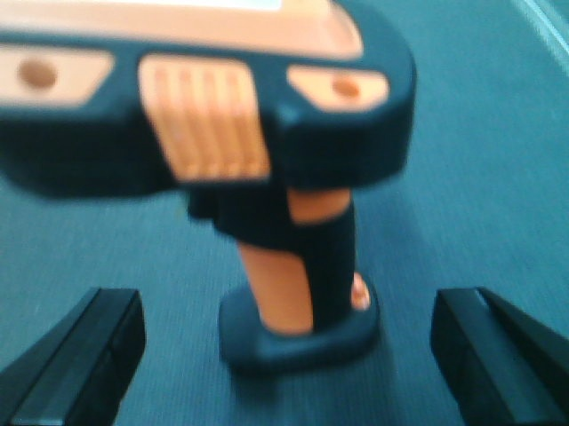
Tell me if the spot at pixel 445,388 is farther away than the spot at pixel 481,140. True or false? false
Checking: how far is the spot at pixel 402,216 from my camera right now in millimetres? Digits only. 268
What distance separates the spot at pixel 180,297 from the camera in millimetres? Digits only. 251
how much further is the spot at pixel 352,342 than the spot at pixel 528,322 from the cam
Use millimetres. Digits only. 113
What's the camera's distance to the spot at pixel 370,67 in millimetres? Digits only. 98
